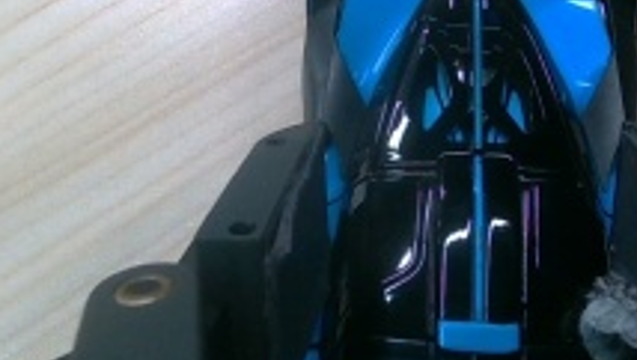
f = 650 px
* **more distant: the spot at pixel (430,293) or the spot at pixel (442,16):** The spot at pixel (442,16).
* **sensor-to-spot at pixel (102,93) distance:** 0.158 meters.
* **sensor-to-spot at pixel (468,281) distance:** 0.093 meters.
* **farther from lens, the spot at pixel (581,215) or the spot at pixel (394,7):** The spot at pixel (394,7).
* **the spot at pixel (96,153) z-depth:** 0.151 meters.
